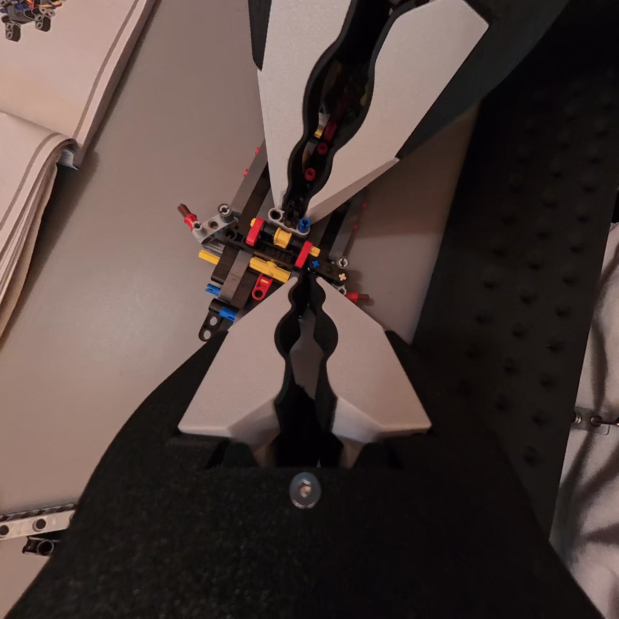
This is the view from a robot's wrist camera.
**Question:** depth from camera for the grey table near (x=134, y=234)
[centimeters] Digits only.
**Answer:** 15.4

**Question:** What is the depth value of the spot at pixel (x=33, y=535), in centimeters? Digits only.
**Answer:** 12.9

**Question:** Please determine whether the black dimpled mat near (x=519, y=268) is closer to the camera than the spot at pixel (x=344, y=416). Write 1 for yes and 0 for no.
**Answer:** 0

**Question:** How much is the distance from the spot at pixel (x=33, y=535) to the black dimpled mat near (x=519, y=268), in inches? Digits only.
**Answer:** 11.7

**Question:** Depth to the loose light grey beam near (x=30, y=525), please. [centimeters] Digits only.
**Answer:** 12.6

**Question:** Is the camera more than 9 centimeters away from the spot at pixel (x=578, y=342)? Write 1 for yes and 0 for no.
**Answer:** 1

